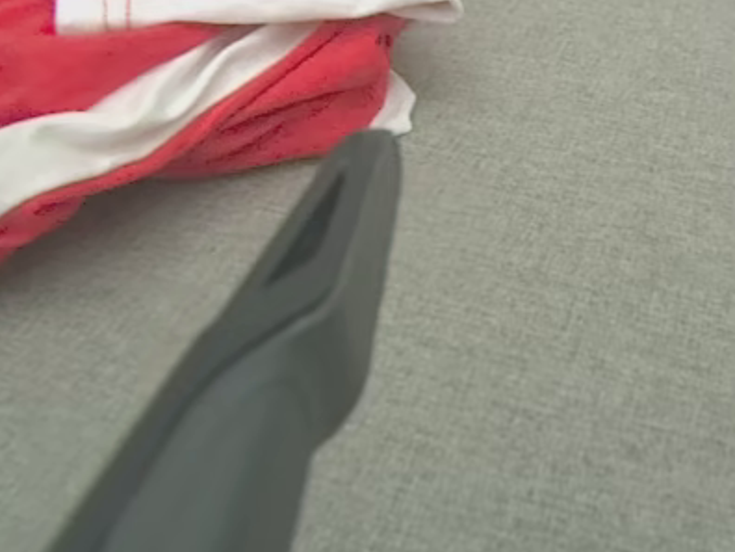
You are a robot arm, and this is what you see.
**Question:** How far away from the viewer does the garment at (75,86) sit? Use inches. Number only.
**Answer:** 10

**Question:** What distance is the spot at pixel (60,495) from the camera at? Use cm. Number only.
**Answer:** 22

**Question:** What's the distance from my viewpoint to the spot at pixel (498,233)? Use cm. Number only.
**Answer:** 25

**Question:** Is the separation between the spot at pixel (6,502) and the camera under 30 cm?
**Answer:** yes

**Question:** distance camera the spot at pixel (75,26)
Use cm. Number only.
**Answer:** 25

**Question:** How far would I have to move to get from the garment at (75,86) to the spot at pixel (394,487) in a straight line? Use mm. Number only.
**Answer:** 129

